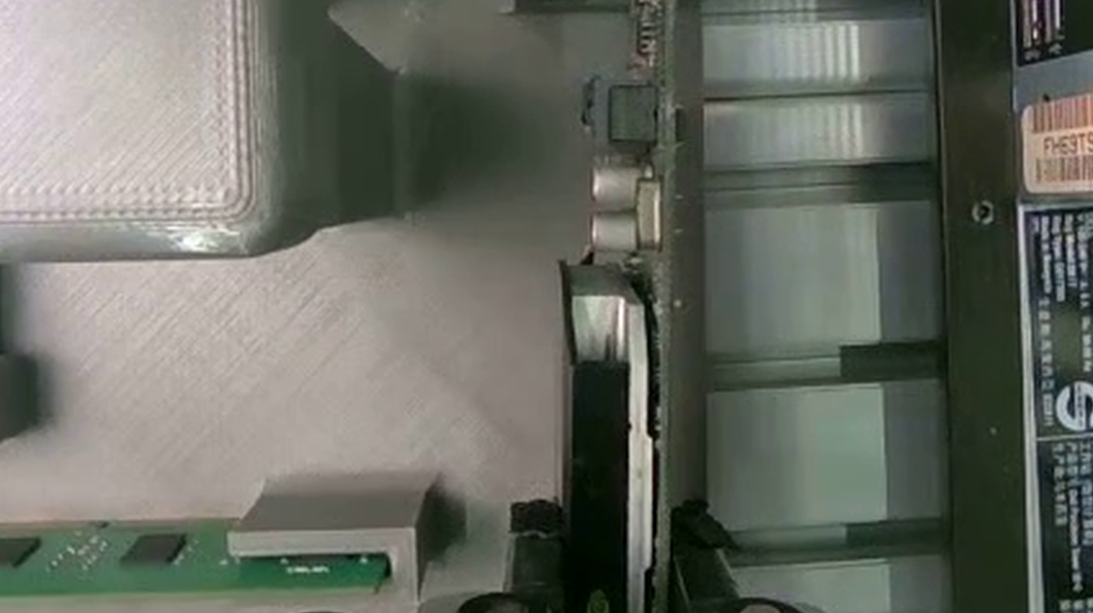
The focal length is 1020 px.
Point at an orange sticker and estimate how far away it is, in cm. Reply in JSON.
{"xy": [1083, 140], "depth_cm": 18.1}
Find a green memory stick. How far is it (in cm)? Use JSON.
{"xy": [81, 560], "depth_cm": 19.9}
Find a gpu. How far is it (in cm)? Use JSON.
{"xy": [609, 364], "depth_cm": 13.6}
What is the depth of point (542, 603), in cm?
10.6
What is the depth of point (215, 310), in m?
0.215
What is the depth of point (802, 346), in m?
0.225
